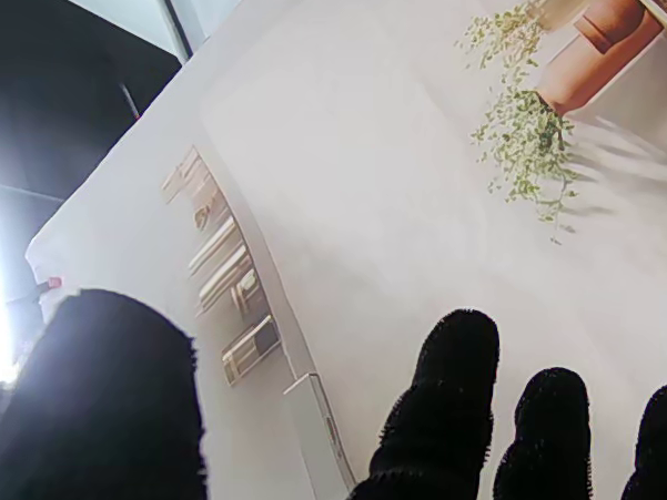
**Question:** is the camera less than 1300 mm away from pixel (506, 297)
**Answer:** Yes

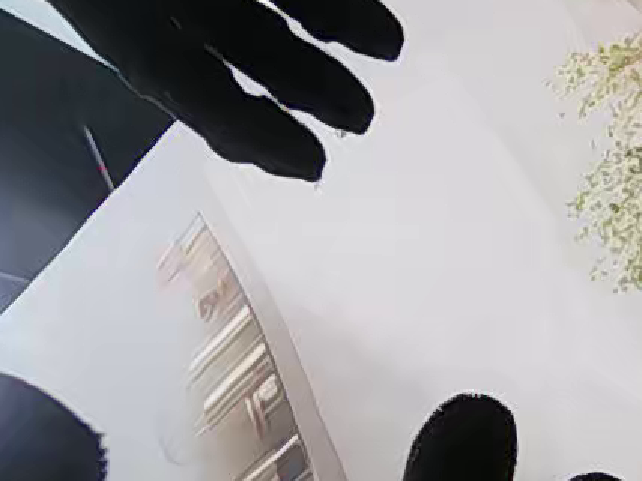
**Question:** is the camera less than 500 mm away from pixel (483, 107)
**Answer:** No

